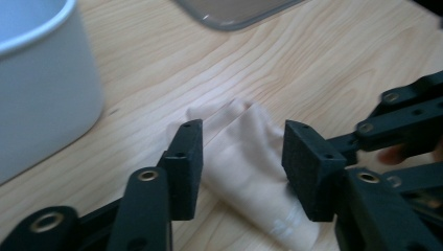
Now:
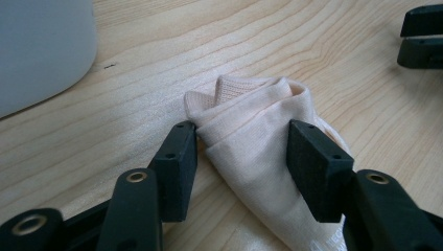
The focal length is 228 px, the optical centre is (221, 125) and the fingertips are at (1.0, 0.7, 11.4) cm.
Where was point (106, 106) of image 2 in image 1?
[113, 142]
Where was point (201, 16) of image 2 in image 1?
[178, 63]
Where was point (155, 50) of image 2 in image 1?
[146, 95]
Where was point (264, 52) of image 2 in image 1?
[232, 83]
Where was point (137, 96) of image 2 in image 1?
[135, 131]
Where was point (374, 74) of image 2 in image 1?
[327, 85]
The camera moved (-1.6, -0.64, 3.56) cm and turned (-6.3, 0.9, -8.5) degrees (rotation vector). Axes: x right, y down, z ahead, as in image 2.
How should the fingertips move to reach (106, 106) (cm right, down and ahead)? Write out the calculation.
In image 1: (113, 142)
Lens distortion: small
Corrected for the turn = (113, 142) rotated by (6.3, -0.9, 8.5) degrees = (109, 100)
Parallax in y = 100 - 106 = -6 px, too small to triangulate
Estimated depth: about 10.7 cm
Right of the camera = (x - centre x) * depth / focal length = (106 - 221) * 10.7 / 228 = -5.4 cm
Down from the camera = (y - centre y) * depth / focal length = (106 - 125) * 10.7 / 228 = -0.9 cm
Offset = (right, down, depth) - fingertips = (-5.4, -0.9, 10.7) - (1.0, 0.7, 11.4) = (-6.4, -1.6, -0.7) cm
Between the fingers? no
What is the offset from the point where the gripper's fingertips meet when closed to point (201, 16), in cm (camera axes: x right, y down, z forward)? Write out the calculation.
In image 1: (178, 63)
Lens distortion: small
Corrected for the turn = (178, 63) rotated by (6.3, -0.9, 8.5) degrees = (185, 29)
Parallax in x = 185 - 201 = -16 px
Pixels from centre = 185 - 221 = -36 px
Depth = (focal length * move right - pixels from centre * move ahead) / parallax = (228 * (-1.6) - (-36) * 3.56) / (-16) = (-364.8 - (-128.16)) / (-16) = -236.64 / (-16) = 14.8 cm
Right of the camera = (x - centre x) * depth / focal length = (201 - 221) * 14.8 / 228 = -1.3 cm
Down from the camera = (y - centre y) * depth / focal length = (16 - 125) * 14.8 / 228 = -7.1 cm
Offset = (right, down, depth) - fingertips = (-1.3, -7.1, 14.8) - (1.0, 0.7, 11.4) = (-2.3, -7.8, 3.4) cm
Between the fingers? no
